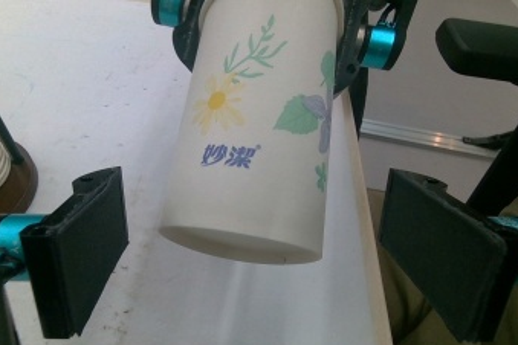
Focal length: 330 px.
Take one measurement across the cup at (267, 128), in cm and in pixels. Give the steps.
Actual size ≈ 4.6 cm
Edges: (182, 121), (329, 134)
Apparent size = sqrt((329 - 182)^2 + (134 - 121)^2) = 148 px
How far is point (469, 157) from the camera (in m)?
1.09
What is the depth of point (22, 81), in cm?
33.0
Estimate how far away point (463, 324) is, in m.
0.07
